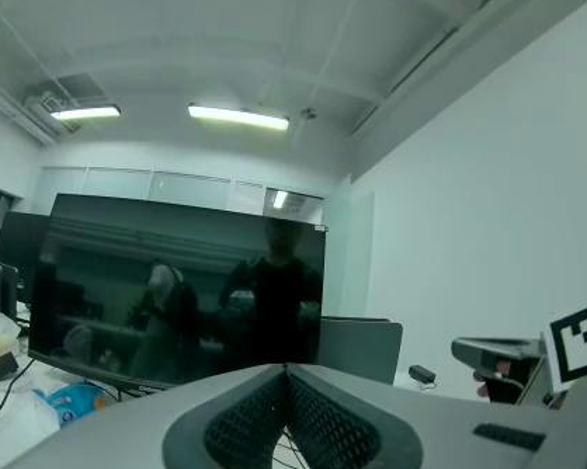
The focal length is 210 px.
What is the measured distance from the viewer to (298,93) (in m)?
3.270

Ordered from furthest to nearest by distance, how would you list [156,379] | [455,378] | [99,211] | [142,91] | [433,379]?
1. [142,91]
2. [455,378]
3. [433,379]
4. [99,211]
5. [156,379]

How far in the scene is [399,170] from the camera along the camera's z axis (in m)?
2.309

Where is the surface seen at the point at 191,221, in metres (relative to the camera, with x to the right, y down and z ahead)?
(-0.206, -0.030, 0.408)

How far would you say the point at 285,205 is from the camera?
367.9 centimetres

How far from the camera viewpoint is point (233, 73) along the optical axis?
2.867 meters

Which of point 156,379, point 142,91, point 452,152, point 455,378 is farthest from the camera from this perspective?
point 142,91

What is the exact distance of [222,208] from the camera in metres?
3.300

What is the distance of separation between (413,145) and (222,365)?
101.82 inches

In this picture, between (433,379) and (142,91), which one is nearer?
(433,379)

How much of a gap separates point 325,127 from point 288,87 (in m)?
1.119

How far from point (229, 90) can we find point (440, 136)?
3181mm

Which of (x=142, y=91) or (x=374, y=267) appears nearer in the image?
(x=374, y=267)

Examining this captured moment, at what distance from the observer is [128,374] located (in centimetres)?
29.5

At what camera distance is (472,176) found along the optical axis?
1387 millimetres

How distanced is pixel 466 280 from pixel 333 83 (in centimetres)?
300.9

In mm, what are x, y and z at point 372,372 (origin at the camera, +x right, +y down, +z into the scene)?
(236, 397, 521)

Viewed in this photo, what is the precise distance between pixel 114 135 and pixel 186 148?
1523 mm

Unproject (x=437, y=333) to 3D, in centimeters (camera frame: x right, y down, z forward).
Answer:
(117.7, 76.8, 142.1)

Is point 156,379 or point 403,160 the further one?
point 403,160

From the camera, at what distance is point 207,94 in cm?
326.2

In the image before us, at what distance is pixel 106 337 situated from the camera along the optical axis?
0.995ft

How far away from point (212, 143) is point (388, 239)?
3158 mm
